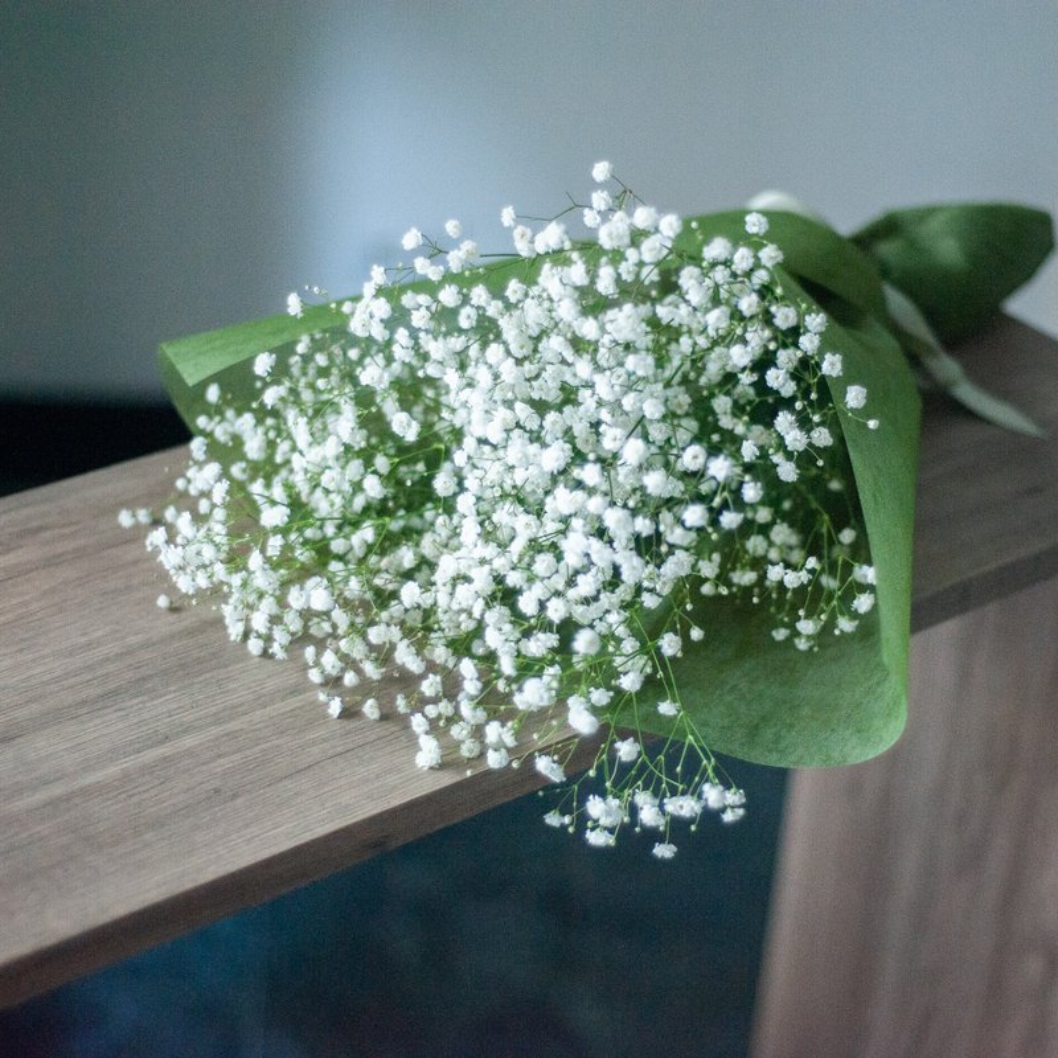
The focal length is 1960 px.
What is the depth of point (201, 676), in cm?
75.8
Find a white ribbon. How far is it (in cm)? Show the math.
Position in the image: (926, 336)
Endpoints: (762, 191), (1040, 437)
Apparent size = √((1040 − 762)² + (437 − 191)²) = 371 px
Real size ≈ 17.7 cm
Depth = focal length × real size ÷ apparent size = 1960 × 17.7 ÷ 371 = 93.5 cm
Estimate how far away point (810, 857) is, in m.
1.17
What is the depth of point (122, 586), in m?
0.80
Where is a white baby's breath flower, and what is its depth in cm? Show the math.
Position in the image: (532, 496)
Endpoints: (162, 597), (860, 406)
Apparent size = √((860 − 162)² + (597 − 406)²) = 724 px
Real size ≈ 27.8 cm
Depth = focal length × real size ÷ apparent size = 1960 × 27.8 ÷ 724 = 75.3 cm
